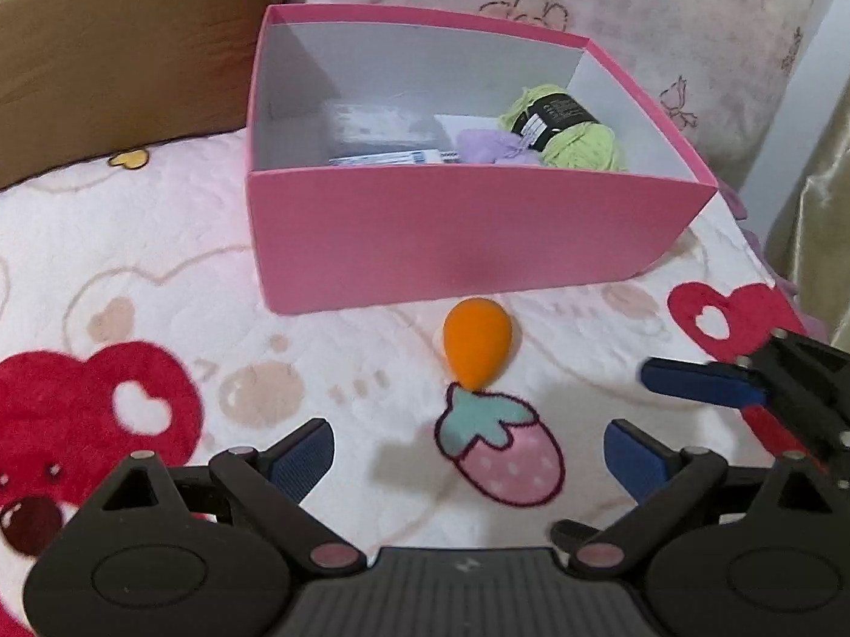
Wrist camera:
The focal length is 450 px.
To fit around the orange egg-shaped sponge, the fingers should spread 3.7 centimetres.
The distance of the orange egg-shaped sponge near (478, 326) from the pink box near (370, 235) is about 7.6 centimetres.
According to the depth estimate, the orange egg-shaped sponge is 24.5 centimetres from the camera.
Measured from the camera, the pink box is 21.3 centimetres away.
